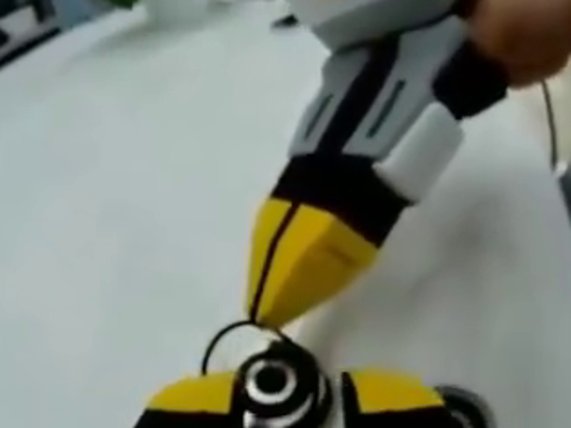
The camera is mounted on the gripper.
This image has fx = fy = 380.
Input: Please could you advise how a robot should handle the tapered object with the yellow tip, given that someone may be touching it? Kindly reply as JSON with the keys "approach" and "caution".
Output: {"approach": "move in slowly and grip the body gently but securely", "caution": "wait until the person's hand is clear before grasping or pulling"}
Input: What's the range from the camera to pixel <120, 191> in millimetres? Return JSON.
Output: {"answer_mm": 283}
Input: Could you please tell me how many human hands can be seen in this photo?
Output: One, partly in view
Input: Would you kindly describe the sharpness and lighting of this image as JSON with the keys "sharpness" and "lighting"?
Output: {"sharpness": "soft and somewhat blurry", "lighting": "bright enough to see the main objects"}
